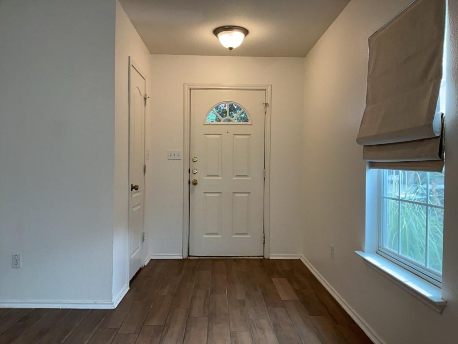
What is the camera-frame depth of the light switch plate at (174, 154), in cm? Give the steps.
Opposite edges: (167, 154), (182, 154)
Physical size across the line of sight ≈ 18.4 cm
Size in the image = 182 - 167 = 15 px
Focal length ≈ 360 px
Distance = focal length * physical size / size in the image = 360 * 18.4 / 15 = 441.6 cm
